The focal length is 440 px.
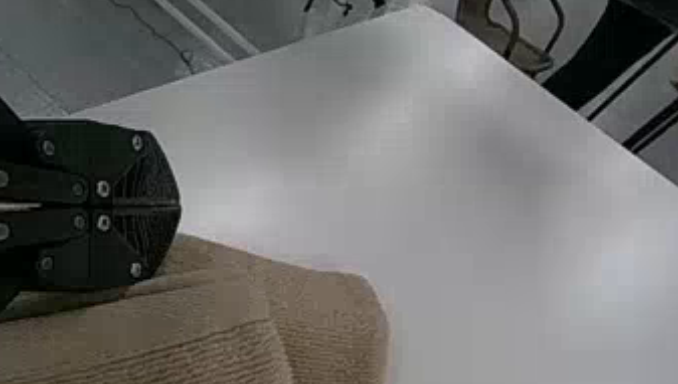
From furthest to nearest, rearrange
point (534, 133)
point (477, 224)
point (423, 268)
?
point (534, 133)
point (477, 224)
point (423, 268)

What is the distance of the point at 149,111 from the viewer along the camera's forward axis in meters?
0.290

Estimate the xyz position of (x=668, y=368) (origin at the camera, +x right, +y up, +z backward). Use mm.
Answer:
(250, -135, -332)

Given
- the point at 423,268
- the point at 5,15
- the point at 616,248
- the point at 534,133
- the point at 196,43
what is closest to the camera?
the point at 423,268

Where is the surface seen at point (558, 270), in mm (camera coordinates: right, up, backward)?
(178, -64, -357)

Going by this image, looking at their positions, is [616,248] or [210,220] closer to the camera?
[210,220]

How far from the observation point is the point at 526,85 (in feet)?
1.965

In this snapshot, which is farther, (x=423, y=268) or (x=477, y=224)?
(x=477, y=224)

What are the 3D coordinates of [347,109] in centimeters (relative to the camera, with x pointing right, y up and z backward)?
(0.7, 7.2, -38.5)

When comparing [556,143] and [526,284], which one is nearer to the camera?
[526,284]

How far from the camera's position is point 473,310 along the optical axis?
290 millimetres

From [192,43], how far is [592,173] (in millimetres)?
1630

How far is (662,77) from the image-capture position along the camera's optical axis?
455.1cm

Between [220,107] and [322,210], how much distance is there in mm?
110

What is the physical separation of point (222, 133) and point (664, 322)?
392 mm

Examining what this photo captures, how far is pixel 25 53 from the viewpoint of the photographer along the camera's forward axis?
1355 millimetres

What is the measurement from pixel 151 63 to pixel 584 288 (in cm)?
158.9

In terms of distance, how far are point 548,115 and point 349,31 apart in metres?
0.275

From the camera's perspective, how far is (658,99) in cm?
393.9

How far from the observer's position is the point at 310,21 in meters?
2.352

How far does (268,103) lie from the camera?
13.67 inches

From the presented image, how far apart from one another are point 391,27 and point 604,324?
39.1 cm

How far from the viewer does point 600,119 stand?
2997mm
